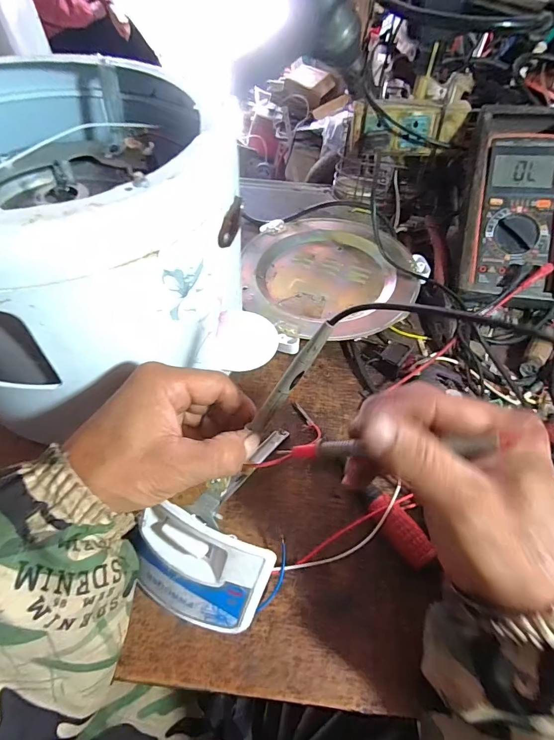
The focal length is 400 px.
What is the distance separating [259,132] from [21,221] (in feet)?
7.192

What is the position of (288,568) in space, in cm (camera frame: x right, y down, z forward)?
(0.8, 14.3, 28.7)

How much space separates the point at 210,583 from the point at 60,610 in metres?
0.083

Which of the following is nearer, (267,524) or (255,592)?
(255,592)

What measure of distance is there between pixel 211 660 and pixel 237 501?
0.102 meters

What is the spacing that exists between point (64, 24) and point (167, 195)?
8.759 ft

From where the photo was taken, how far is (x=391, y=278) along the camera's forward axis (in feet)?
1.502

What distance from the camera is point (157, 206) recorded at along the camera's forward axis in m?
0.214

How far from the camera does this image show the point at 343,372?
0.403 metres

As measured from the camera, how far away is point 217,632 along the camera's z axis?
26.2 centimetres

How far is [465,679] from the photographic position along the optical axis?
19.3 cm

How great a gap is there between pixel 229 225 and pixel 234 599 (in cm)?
24.2

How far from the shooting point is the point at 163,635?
0.867 ft

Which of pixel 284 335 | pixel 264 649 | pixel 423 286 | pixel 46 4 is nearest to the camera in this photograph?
pixel 264 649

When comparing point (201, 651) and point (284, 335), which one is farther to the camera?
point (284, 335)

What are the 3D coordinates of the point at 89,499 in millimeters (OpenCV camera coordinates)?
(-99, 68, 210)

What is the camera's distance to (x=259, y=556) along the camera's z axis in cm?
23.3

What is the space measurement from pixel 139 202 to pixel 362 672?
314 mm

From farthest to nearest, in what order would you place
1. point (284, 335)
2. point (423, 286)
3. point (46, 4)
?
point (46, 4), point (423, 286), point (284, 335)

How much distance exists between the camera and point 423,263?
467 millimetres

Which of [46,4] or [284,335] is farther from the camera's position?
[46,4]

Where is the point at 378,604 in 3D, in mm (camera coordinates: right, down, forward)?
(71, 163, 277)

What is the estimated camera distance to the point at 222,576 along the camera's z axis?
0.798ft
